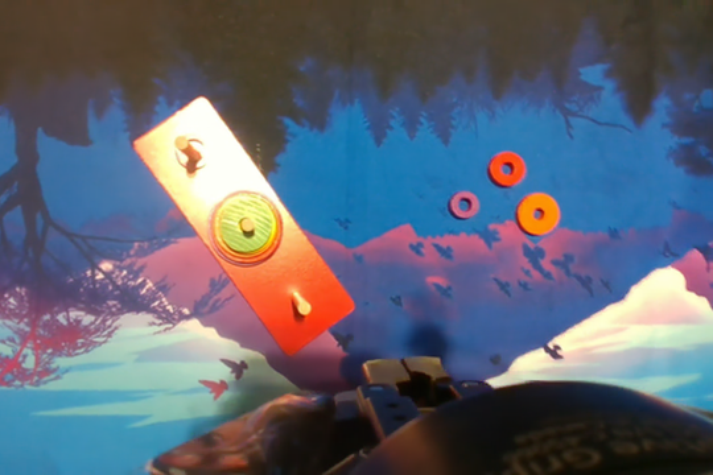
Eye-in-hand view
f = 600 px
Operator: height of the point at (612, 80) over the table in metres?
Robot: 0.000
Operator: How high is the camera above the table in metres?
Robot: 0.417
